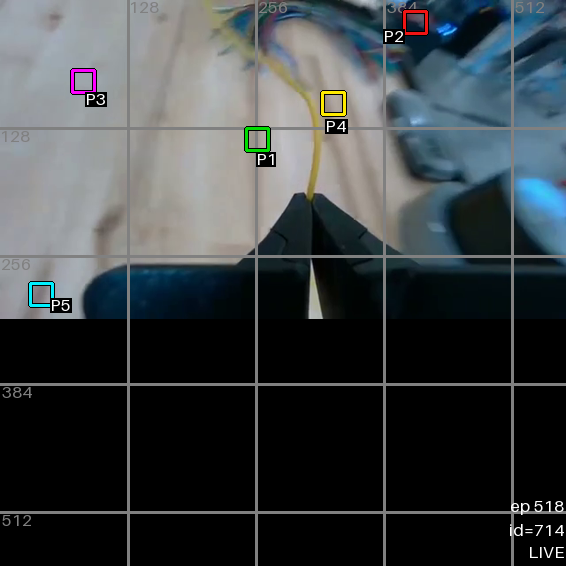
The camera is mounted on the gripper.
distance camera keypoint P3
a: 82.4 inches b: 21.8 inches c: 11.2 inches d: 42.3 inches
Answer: c
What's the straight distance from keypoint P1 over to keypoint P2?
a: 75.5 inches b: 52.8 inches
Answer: a
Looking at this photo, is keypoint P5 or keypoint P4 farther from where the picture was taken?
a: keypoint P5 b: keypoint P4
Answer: b
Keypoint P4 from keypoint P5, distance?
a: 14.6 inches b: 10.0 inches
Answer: a
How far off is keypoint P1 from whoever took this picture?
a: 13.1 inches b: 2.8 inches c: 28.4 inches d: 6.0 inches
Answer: a
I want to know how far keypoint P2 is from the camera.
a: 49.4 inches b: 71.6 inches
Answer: b
